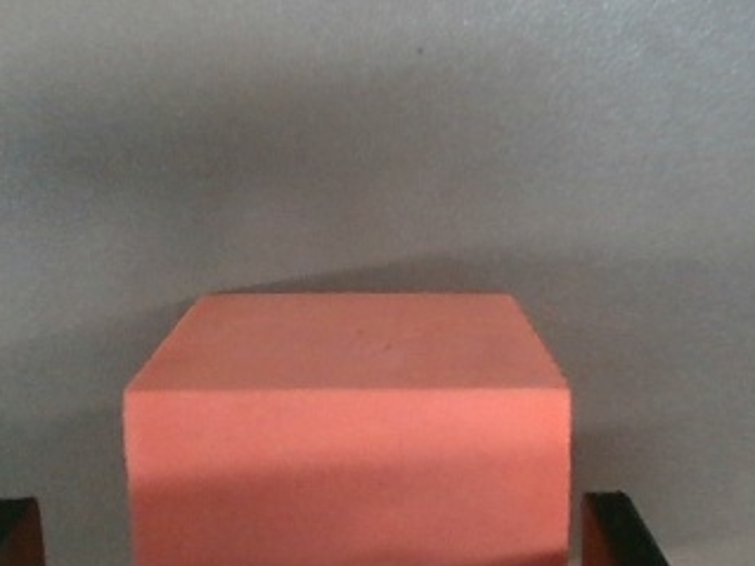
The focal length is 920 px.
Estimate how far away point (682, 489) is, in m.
0.185
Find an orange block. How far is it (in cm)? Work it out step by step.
Location: (351, 455)
Edges: (133, 516), (566, 516)
Apparent size = 566 - 133 = 433 px
Real size ≈ 6.1 cm
Distance from the camera = focal length * real size / apparent size = 920 * 6.1 / 433 = 13.0 cm
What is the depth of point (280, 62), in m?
0.179
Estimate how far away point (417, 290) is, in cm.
18.3
